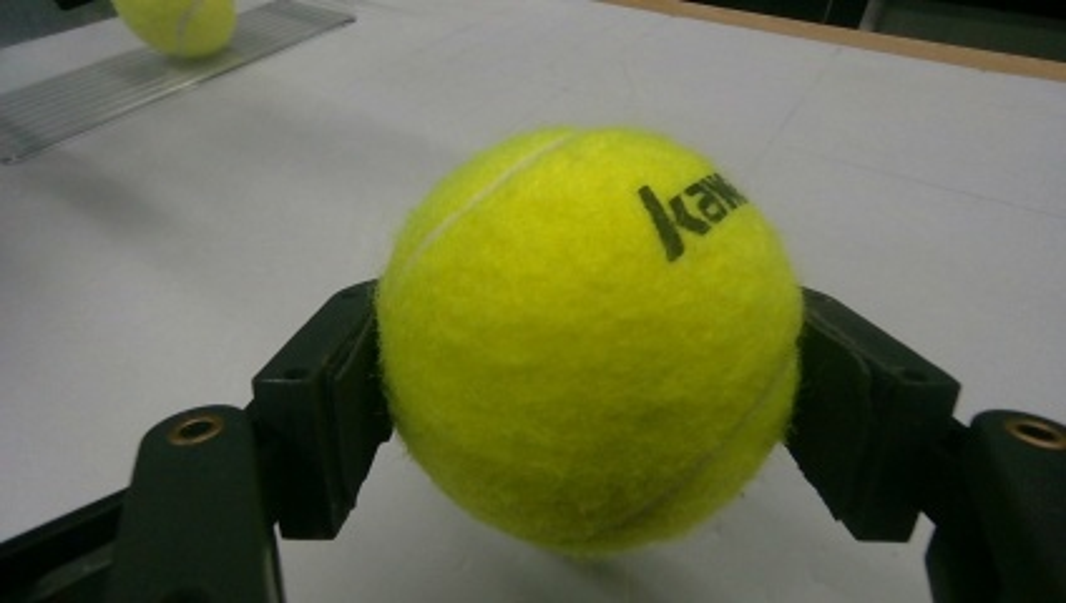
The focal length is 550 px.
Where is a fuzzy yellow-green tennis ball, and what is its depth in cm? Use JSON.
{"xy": [589, 307], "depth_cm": 5.0}
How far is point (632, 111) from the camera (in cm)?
29.9
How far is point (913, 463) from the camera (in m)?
0.066
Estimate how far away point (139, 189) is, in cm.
25.6
